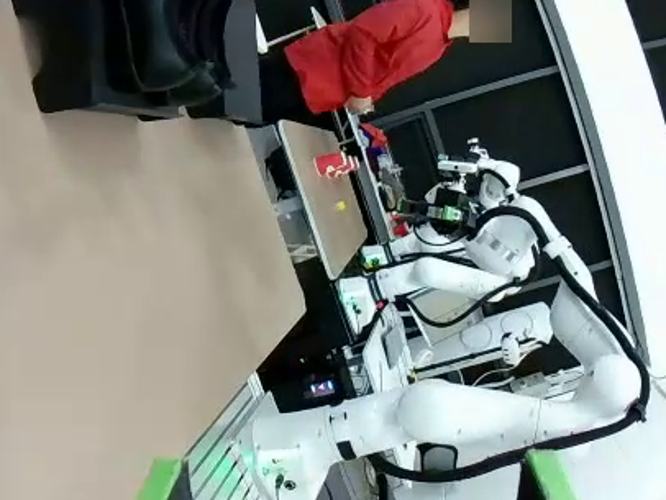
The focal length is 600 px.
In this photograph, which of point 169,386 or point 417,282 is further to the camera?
point 417,282

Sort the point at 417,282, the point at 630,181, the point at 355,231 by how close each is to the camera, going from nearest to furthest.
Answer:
the point at 417,282 < the point at 355,231 < the point at 630,181

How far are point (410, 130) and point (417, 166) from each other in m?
0.298

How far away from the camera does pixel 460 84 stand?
4604 millimetres

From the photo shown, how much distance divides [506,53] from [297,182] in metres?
3.166

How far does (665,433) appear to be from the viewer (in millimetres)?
3580

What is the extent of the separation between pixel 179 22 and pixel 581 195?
179.37 inches

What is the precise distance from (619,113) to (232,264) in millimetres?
4137

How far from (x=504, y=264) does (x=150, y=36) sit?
909 mm

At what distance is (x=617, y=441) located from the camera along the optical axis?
3.751 metres

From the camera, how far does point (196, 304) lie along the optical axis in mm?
755

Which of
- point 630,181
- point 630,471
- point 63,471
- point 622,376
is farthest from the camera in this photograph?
point 630,181

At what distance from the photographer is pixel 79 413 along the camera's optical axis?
46.7 cm

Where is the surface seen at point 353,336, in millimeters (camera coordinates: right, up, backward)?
(74, -317, -2160)

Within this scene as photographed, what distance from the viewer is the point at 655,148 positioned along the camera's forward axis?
4132 mm

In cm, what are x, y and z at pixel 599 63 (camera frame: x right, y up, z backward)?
(201.4, 147.3, -410.7)

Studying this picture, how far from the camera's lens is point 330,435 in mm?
1031

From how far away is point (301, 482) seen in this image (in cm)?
104.8

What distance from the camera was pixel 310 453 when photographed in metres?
1.034

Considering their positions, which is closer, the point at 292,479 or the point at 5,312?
the point at 5,312

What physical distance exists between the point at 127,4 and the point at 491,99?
4.400 m

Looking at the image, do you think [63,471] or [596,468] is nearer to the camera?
[63,471]

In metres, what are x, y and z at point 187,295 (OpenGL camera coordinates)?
(-0.185, -0.057, -0.742)
